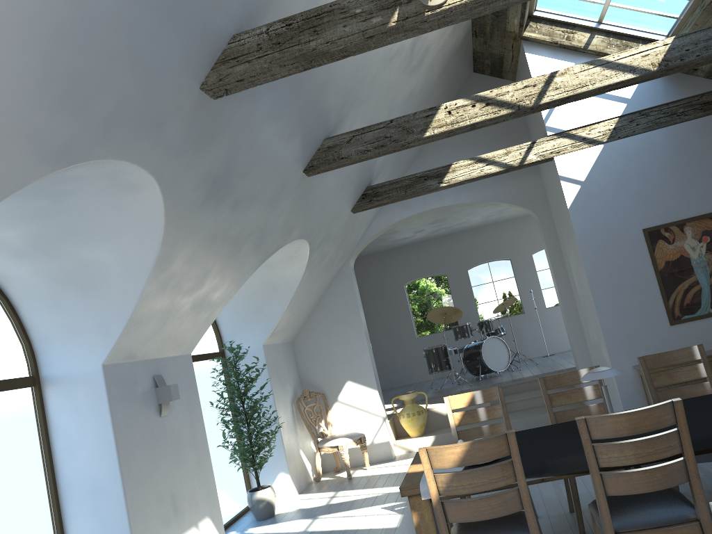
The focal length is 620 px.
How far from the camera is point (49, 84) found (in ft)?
8.18

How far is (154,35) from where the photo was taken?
9.30 ft

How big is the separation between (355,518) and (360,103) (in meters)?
3.81

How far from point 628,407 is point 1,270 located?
587 cm

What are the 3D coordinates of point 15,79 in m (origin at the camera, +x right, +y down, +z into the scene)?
(-1.30, -0.71, 2.35)

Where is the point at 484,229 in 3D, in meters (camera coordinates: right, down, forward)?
(2.77, -0.80, 13.22)

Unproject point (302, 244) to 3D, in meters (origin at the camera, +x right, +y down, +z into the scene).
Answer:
(-0.57, -0.24, 6.56)

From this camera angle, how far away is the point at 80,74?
260 cm

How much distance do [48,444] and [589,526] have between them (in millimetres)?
3773

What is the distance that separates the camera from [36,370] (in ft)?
14.2

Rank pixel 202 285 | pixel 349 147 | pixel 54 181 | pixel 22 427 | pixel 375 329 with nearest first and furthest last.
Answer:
1. pixel 54 181
2. pixel 22 427
3. pixel 202 285
4. pixel 349 147
5. pixel 375 329

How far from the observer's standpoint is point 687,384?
238 inches

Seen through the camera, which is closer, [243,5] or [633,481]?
[633,481]

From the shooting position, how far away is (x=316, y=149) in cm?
525

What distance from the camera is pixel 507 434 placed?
288cm

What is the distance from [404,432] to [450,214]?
4042mm

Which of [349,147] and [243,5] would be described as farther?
[349,147]

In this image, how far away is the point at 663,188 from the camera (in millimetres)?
6538

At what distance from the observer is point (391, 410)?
31.2 feet

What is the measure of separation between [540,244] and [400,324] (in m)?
3.41

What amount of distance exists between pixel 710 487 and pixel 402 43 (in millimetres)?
4319

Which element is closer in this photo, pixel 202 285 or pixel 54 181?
pixel 54 181

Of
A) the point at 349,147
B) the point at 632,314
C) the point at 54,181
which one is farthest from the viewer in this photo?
the point at 632,314
